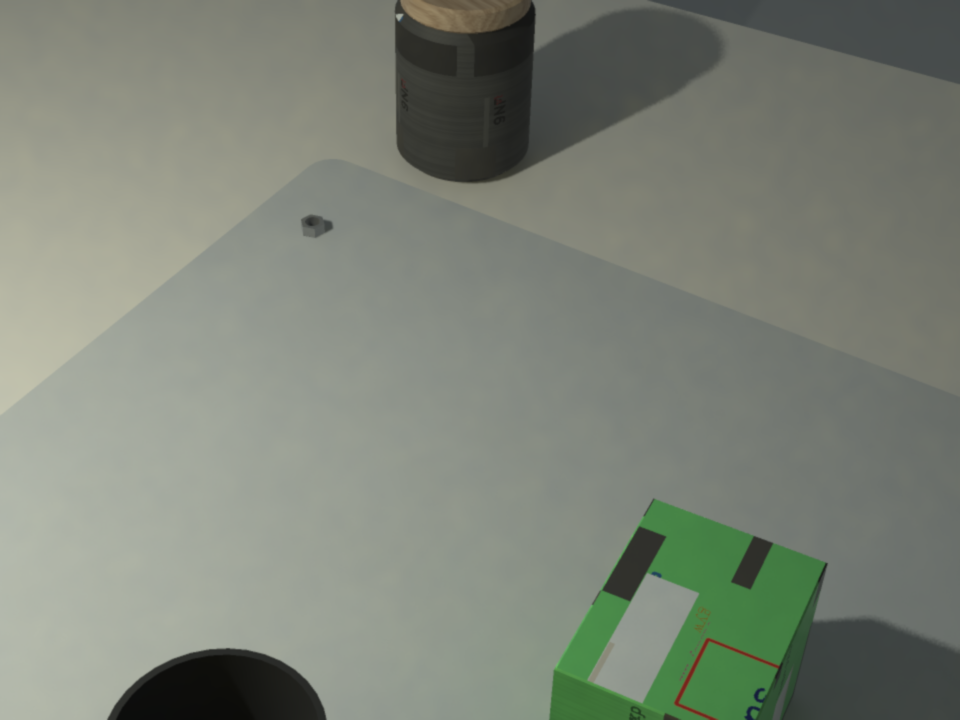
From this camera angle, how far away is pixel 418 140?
37.50 inches

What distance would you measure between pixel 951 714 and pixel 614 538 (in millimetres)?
171

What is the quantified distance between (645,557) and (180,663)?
18.5cm

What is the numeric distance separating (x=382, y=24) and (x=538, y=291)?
313 millimetres

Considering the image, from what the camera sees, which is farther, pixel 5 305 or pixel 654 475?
pixel 5 305

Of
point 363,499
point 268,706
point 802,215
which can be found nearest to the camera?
point 268,706

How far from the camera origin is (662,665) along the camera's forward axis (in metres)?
0.586

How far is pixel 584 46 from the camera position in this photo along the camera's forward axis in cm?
109.4

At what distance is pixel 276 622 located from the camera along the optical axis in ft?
2.324

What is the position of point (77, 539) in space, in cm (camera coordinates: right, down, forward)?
(-19.0, 8.5, 74.2)

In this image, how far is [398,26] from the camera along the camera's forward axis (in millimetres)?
920

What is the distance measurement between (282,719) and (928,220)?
54.0cm

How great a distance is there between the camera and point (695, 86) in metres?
1.058

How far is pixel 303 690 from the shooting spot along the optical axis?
1.910ft

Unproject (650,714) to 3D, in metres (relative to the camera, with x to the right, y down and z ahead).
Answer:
(0.062, 0.129, 0.573)

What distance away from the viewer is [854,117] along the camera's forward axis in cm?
103.4

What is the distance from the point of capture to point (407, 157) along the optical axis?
0.970 metres

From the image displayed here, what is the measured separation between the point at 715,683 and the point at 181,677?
200mm

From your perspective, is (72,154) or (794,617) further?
(72,154)

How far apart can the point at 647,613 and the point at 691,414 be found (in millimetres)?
229

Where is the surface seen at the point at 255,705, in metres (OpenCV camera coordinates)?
(-0.087, 0.133, 0.605)

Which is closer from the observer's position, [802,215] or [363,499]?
[363,499]

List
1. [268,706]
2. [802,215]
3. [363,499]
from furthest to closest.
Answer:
[802,215] → [363,499] → [268,706]
